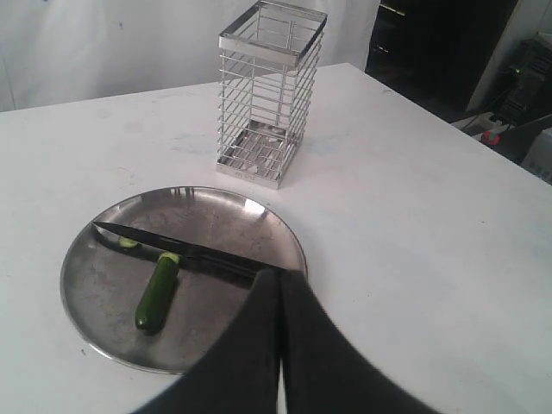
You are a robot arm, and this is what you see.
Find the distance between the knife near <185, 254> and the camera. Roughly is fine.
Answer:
The depth is 489 mm.
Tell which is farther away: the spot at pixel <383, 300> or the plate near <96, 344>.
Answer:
The spot at pixel <383, 300> lies farther out.
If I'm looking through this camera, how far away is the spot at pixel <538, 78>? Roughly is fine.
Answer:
Depth: 2190 mm.
